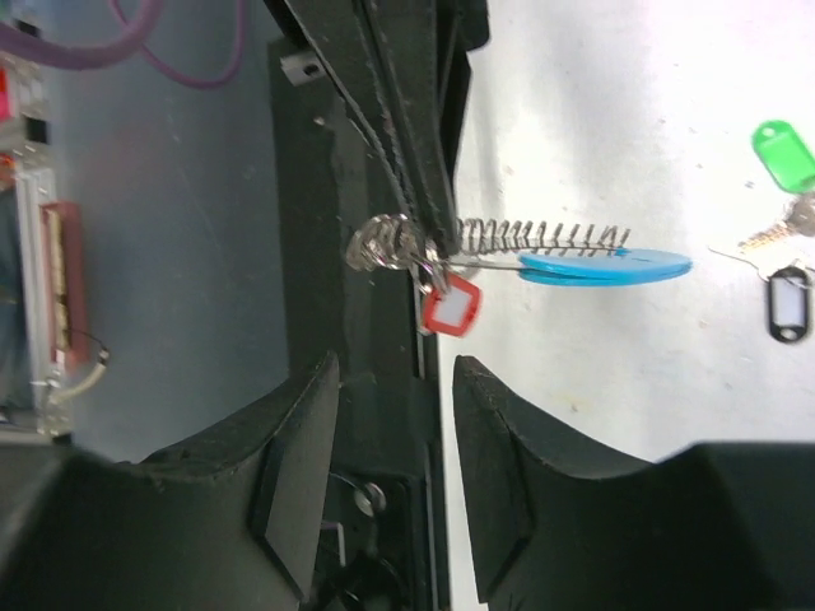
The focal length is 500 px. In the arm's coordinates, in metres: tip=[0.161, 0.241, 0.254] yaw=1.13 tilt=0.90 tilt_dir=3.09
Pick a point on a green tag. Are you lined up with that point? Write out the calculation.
Green tag: at (779, 147)
Where the gripper would land if lowered straight down: (545, 311)
Offset right in the image ≈ 0.142 m
Offset up in the image ≈ 0.108 m
Image right, in the arm's axes = (cos(yaw), sin(yaw)) = (cos(1.13), sin(1.13)) = (0.427, 0.904)
Image up, in the arm's axes = (-sin(yaw), cos(yaw)) = (-0.904, 0.427)
Move = offset right × image right + offset up × image up = 0.142 × (0.427, 0.904) + 0.108 × (-0.904, 0.427) = (-0.037, 0.174) m
Target = tip + move = (0.161, 0.241) + (-0.037, 0.174) = (0.124, 0.415) m
Length of the move = √((-0.037)² + 0.174²) = 0.178 m
Lined up (within 0.02 m)? 0.178 ≥ 0.02, so no
